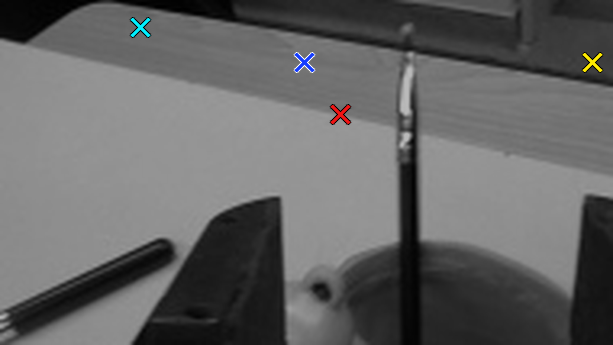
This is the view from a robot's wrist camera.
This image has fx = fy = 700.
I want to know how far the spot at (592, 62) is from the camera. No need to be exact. 1398 mm.
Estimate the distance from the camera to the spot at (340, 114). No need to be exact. 382 mm.
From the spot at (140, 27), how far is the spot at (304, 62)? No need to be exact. 154 mm.
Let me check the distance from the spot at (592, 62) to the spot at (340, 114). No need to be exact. 1180 mm.
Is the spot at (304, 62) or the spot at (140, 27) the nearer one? The spot at (304, 62).
